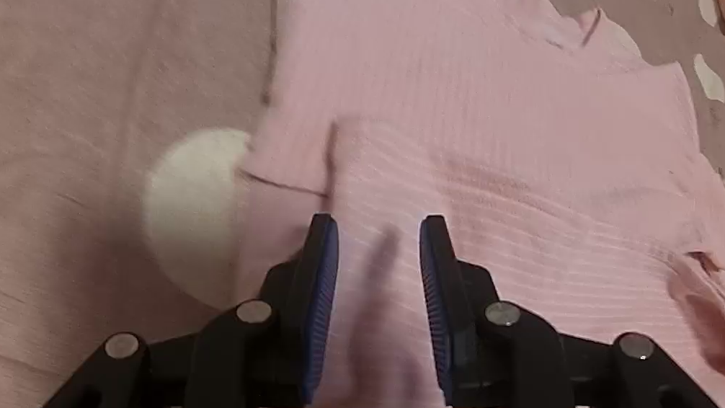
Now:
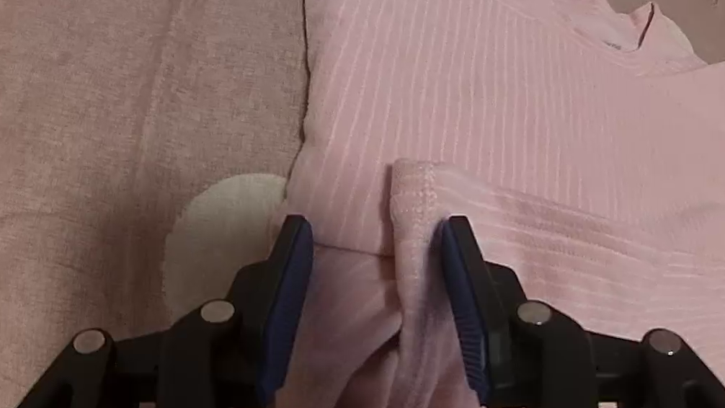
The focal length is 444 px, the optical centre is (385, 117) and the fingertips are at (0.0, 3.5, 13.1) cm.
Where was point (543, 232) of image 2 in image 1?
[468, 187]
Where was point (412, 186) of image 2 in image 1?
[351, 136]
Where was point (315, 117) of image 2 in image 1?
[277, 85]
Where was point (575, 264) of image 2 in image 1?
[497, 216]
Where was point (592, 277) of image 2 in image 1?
[512, 229]
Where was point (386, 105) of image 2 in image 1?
[337, 79]
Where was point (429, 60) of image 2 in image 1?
[378, 46]
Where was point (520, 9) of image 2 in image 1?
[466, 9]
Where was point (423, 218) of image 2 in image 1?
[359, 161]
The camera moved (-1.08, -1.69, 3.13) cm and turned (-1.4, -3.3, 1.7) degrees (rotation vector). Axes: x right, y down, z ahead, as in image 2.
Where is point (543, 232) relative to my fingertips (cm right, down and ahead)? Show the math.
Match in image 1: (468, 187)
Lens distortion: too large to triangulate
Estimated depth ≈ 15.0 cm
Right of the camera ≈ 5.7 cm
Down from the camera ≈ 4.2 cm
From the fingertips = (right, down, depth) − fingertips = (5.7, 4.2, 15.0) − (0.0, 3.5, 13.1) = (5.7, 0.7, 1.9) cm
If I closed now, would that point be between the fingertips? no
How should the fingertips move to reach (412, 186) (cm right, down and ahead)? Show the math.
Match in image 1: (351, 136)
Lens distortion: small
Corrected for the turn = (351, 136) rotated by (1.4, 3.3, -1.7) degrees = (377, 126)
Disparity in y = 126 − 186 = -60 px
Pixels from centre = 126 − 117 = 9 px
Depth = (focal length × move down − pixels from centre × move ahead) ÷ disparity = (444 × (-1.69) − 9 × 3.13) ÷ (-60) = (-750.36 − 28.17) ÷ (-60) = -778.53 ÷ (-60) = 13.0 cm
Right of the camera = (x − centre x) × depth ÷ focal length = (412 − 385) × 13.0 ÷ 444 = 0.8 cm
Down from the camera = (y − centre y) × depth ÷ focal length = (186 − 117) × 13.0 ÷ 444 = 2.0 cm
From the fingertips = (right, down, depth) − fingertips = (0.8, 2.0, 13.0) − (0.0, 3.5, 13.1) = (0.8, -1.5, -0.1) cm
If I closed now, would that point be between the fingertips? maybe
